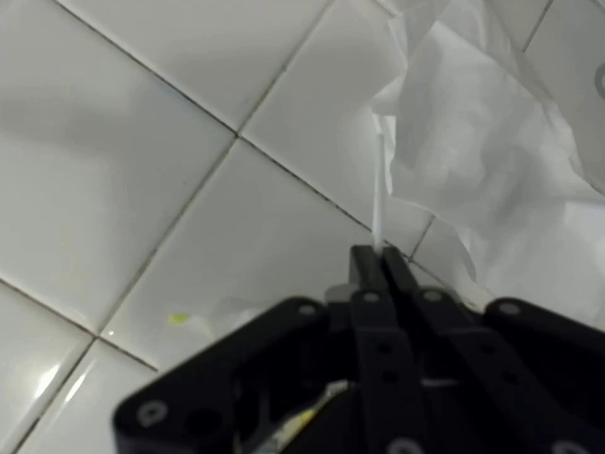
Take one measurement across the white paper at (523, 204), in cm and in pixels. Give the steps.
Actual size: about 20.3 cm
Edge pixels: (390, 39), (602, 301)
Size in pixels = sqrt((602 - 390)^2 + (301 - 39)^2) = 337 px
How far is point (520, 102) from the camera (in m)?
0.254
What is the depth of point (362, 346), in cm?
9.8
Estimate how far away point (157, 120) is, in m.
0.212
